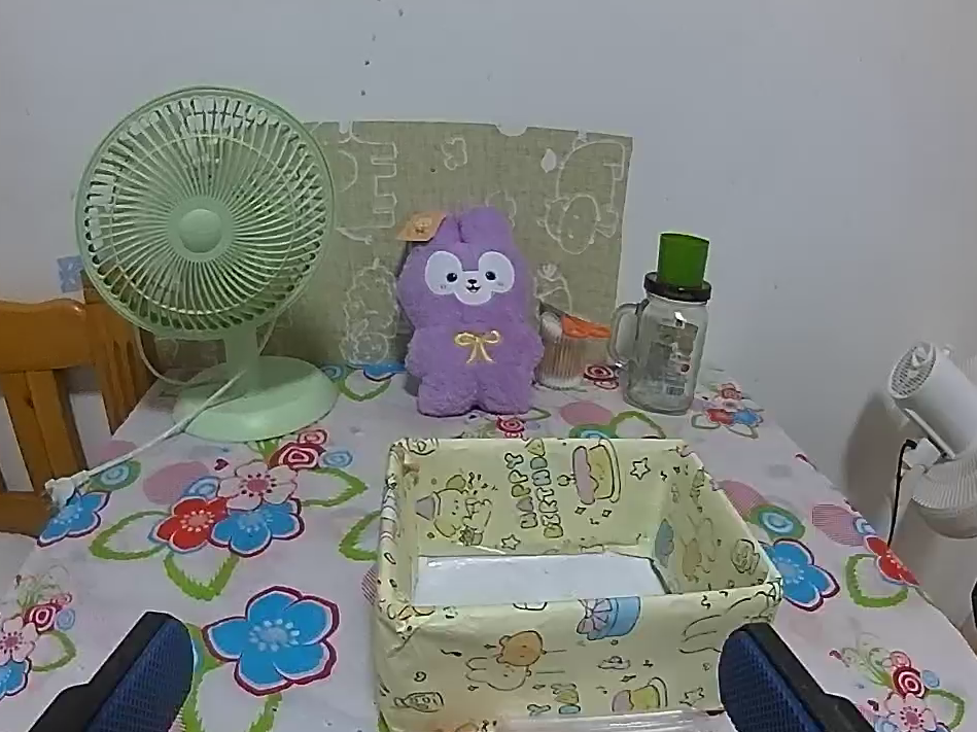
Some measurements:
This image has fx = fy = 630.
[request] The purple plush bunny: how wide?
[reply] 12.4 cm
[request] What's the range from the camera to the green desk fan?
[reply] 43.2 cm
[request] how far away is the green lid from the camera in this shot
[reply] 58.5 cm
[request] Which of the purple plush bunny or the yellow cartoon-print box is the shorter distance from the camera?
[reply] the yellow cartoon-print box
